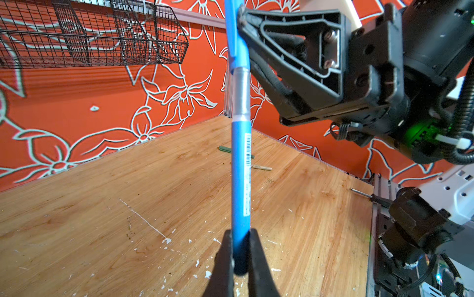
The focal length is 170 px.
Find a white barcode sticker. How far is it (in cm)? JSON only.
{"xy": [247, 134], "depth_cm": 8.4}
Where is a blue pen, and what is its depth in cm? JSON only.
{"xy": [237, 52], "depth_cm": 9.9}
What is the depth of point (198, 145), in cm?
63.5
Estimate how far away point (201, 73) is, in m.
0.745
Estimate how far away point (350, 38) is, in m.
0.125
